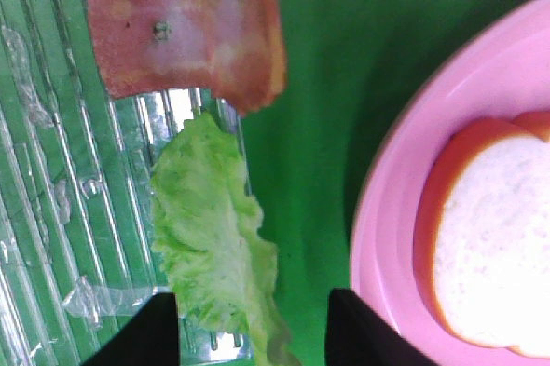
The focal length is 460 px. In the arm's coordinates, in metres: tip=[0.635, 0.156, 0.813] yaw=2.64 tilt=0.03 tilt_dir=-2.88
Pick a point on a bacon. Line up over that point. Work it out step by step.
Bacon: at (161, 56)
Spot straight below the gripper: (249, 324)
Gap right in the image ≈ -0.032 m
Gap up in the image ≈ 0.064 m
Image right, in the arm's axes = (cos(yaw), sin(yaw)) = (cos(2.64), sin(2.64)) = (-0.877, 0.481)
Image up, in the arm's axes = (-sin(yaw), cos(yaw)) = (-0.481, -0.877)
Move = gap right × image right + gap up × image up = -0.032 × (-0.877, 0.481) + 0.064 × (-0.481, -0.877) = (-0.003, -0.072) m
New position = tip + move = (0.635, 0.156) + (-0.003, -0.072) = (0.632, 0.084) m
Distance to move = √((-0.003)² + (-0.072)²) = 0.072 m
Lined up before moving (within 0.02 m)? 0.072 ≥ 0.02, so no
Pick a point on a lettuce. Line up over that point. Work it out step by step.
Lettuce: at (219, 265)
Spot straight below the gripper: (249, 324)
Gap right in the image ≈ -0.010 m
Gap up in the image ≈ -0.021 m (as if seen from straight overhead; perspective puts the point's pixel above the landing spot)
Image right, in the arm's axes = (cos(yaw), sin(yaw)) = (cos(2.64), sin(2.64)) = (-0.877, 0.481)
Image up, in the arm's axes = (-sin(yaw), cos(yaw)) = (-0.481, -0.877)
Move = gap right × image right + gap up × image up = -0.010 × (-0.877, 0.481) + (-0.021) × (-0.481, -0.877) = (0.019, 0.014) m
New position = tip + move = (0.635, 0.156) + (0.019, 0.014) = (0.654, 0.170) m
Distance to move = √(0.019² + 0.014²) = 0.024 m
Lined up before moving (within 0.02 m)? 0.024 ≥ 0.02, so no
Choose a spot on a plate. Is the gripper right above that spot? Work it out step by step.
Plate: at (497, 78)
Spot straight below the gripper: (249, 324)
Gap right in the image ≈ 0.094 m
Gap up in the image ≈ 0.058 m
Image right, in the arm's axes = (cos(yaw), sin(yaw)) = (cos(2.64), sin(2.64)) = (-0.877, 0.481)
Image up, in the arm's axes = (-sin(yaw), cos(yaw)) = (-0.481, -0.877)
Move = gap right × image right + gap up × image up = 0.094 × (-0.877, 0.481) + 0.058 × (-0.481, -0.877) = (-0.110, -0.006) m
New position = tip + move = (0.635, 0.156) + (-0.110, -0.006) = (0.525, 0.150) m
Distance to move = √((-0.110)² + (-0.006)²) = 0.110 m
Lined up (within 0.02 m)? 0.110 ≥ 0.02, so no
